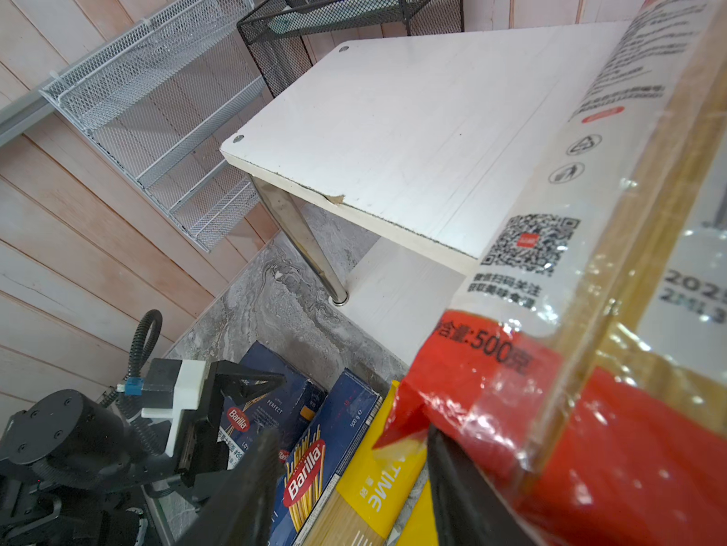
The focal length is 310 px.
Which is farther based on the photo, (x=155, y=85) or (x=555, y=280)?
(x=155, y=85)

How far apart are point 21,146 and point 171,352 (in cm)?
42.2

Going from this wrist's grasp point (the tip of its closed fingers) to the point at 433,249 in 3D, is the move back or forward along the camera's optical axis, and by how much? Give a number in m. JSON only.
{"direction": "forward", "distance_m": 0.057}

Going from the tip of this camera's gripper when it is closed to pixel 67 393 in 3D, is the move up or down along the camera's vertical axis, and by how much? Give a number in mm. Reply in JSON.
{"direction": "down", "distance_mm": 52}

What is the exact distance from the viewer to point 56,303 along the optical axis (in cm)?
54.5

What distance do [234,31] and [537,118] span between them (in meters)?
0.534

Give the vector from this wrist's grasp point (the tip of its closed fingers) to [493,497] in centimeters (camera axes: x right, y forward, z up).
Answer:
(3.3, -2.9, 0.4)

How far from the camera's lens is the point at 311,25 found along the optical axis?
1.316ft

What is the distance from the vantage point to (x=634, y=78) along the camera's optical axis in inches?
4.90

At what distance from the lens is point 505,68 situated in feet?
0.698

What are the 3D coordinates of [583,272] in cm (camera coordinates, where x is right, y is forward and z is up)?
(6.1, 8.7, 0.0)

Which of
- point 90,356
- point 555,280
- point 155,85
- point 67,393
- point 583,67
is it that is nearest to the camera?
point 555,280

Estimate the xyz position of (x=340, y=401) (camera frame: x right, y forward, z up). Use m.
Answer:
(-0.034, 0.439, -0.172)

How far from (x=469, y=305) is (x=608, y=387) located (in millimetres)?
37

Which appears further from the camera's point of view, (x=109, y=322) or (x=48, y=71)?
(x=109, y=322)

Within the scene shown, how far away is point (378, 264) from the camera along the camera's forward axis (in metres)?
0.523

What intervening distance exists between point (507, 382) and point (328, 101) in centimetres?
27.4

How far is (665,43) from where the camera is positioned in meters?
0.128

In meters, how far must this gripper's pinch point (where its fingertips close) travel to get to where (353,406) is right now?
0.358

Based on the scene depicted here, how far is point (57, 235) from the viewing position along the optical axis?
51.5 centimetres

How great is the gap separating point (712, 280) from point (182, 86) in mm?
744

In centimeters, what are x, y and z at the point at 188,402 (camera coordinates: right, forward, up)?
(-15.5, 26.4, -10.7)

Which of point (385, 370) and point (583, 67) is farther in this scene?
point (385, 370)

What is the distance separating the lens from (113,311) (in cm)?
61.9

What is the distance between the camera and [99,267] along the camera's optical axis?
57.6cm

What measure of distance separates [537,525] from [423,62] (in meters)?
0.291

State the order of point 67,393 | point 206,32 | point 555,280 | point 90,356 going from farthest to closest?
point 90,356 > point 206,32 > point 67,393 > point 555,280
